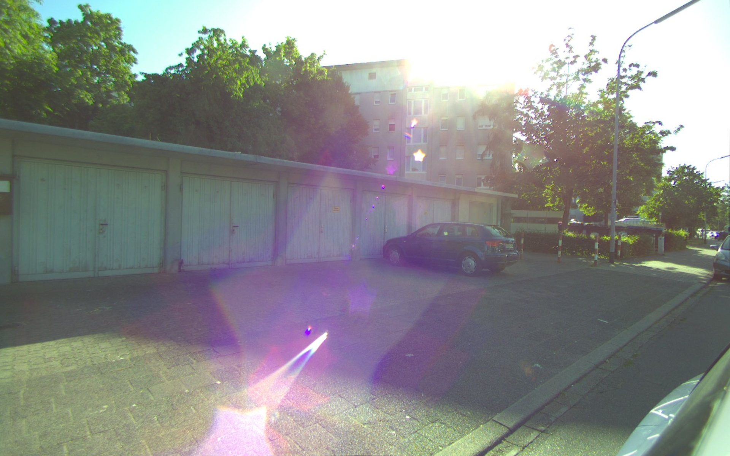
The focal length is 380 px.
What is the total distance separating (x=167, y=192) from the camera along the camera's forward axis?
28.3 feet

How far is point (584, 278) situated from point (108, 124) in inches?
741

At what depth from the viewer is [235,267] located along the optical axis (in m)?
9.60

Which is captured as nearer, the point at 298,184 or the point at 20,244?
the point at 20,244

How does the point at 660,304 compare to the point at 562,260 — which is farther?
the point at 562,260

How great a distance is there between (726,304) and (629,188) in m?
23.2

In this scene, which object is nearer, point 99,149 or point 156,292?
point 156,292

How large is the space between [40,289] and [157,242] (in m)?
2.40

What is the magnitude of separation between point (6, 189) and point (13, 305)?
2277 millimetres

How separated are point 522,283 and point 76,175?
9.78m

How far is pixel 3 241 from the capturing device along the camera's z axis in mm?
6763

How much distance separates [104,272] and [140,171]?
7.19 ft

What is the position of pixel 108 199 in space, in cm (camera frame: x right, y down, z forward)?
(-530, -49, 793)

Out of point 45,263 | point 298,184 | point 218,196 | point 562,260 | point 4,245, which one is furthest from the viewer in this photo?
point 562,260

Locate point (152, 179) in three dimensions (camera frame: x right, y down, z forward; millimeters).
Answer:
(-4663, -959, 8473)

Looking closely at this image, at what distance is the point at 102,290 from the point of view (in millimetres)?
6734

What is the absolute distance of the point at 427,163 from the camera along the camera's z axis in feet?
119

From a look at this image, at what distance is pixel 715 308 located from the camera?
7161 millimetres

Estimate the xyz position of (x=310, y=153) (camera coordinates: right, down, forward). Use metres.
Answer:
(-3.68, -5.01, 28.02)

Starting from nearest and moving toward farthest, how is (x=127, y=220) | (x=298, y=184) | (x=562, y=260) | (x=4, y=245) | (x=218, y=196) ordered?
(x=4, y=245) → (x=127, y=220) → (x=218, y=196) → (x=298, y=184) → (x=562, y=260)

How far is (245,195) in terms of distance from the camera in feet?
32.6

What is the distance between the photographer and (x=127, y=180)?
816 cm

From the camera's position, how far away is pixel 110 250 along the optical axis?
799 centimetres
